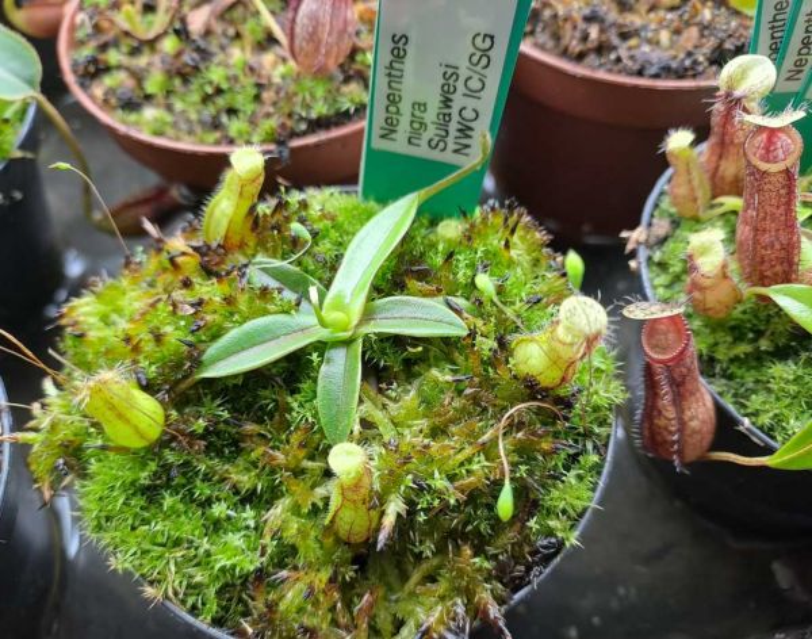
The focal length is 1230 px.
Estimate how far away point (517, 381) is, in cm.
19.4
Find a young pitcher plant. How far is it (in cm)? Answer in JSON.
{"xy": [340, 313], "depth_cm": 19.4}
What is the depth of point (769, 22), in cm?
21.2
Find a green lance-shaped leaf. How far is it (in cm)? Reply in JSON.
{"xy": [380, 248], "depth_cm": 20.0}
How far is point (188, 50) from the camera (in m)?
0.272
